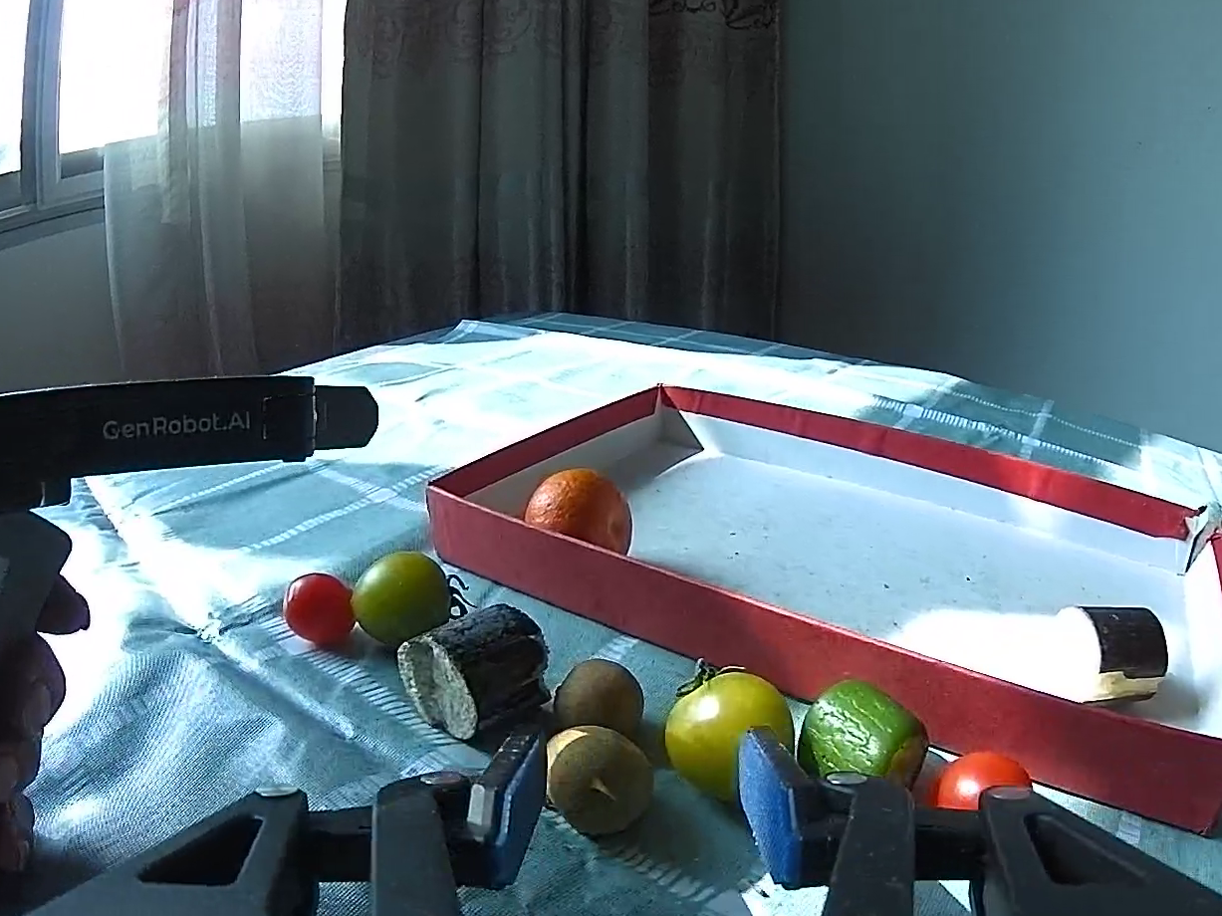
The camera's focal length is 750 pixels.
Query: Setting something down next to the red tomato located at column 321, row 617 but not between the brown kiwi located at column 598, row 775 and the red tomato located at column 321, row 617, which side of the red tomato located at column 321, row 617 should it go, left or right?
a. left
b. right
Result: a.
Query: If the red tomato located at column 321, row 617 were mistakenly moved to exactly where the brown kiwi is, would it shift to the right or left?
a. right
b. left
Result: a.
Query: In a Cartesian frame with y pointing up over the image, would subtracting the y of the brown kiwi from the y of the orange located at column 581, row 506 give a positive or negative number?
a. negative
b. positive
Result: b.
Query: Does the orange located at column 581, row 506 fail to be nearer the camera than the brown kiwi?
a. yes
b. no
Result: a.
